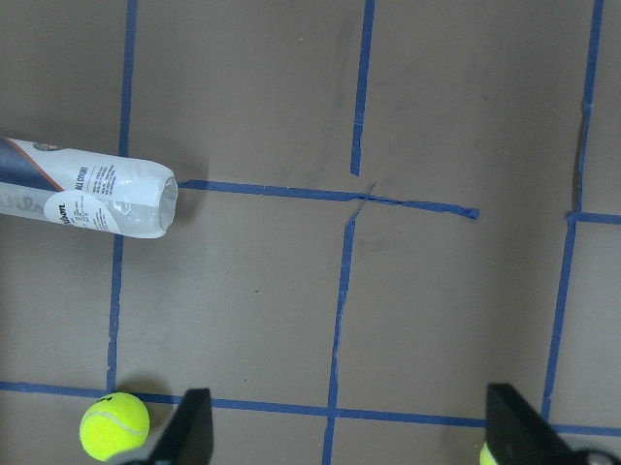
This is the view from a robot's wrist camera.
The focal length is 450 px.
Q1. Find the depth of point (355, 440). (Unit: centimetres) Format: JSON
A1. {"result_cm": 49.5}

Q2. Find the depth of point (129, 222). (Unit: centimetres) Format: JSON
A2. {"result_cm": 40.6}

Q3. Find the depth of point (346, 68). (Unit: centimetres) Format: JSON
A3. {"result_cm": 46.5}

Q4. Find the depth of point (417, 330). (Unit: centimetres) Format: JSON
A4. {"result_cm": 48.7}

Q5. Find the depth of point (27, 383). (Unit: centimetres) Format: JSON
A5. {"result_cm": 48.7}

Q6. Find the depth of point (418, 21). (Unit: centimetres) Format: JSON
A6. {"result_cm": 46.3}

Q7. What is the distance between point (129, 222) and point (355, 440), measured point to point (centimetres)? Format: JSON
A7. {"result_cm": 33.1}

